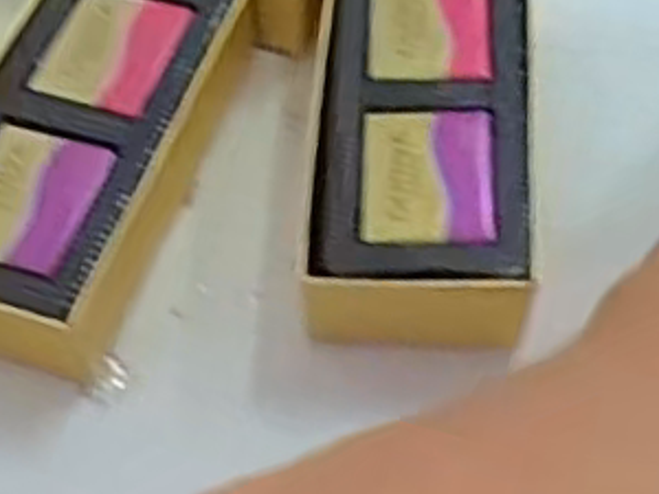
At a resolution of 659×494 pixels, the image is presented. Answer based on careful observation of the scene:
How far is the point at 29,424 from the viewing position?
304 millimetres

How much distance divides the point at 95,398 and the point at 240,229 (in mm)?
60

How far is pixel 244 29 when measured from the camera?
36.0cm

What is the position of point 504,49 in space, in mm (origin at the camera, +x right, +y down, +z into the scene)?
(46, -52, 331)

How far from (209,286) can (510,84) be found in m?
0.094

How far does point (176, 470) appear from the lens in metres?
0.298

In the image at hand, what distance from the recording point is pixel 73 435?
30.3cm

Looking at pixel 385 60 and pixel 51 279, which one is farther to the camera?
pixel 385 60

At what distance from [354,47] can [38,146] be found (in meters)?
0.086

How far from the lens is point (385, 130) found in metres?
0.313

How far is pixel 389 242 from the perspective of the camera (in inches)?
11.65

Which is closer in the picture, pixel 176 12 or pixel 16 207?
pixel 16 207

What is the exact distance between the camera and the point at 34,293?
0.290 m

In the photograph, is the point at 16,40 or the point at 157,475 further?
the point at 16,40

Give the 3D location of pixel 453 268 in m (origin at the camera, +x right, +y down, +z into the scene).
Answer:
(0.029, 0.005, 0.290)

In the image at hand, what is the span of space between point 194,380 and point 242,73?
99 mm

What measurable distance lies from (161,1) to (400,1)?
2.57 inches

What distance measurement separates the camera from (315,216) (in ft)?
0.972

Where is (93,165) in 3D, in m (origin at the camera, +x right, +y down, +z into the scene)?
(-0.059, -0.020, 0.308)

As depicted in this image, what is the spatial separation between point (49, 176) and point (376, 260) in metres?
0.084

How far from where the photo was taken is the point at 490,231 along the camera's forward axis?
29.4 cm
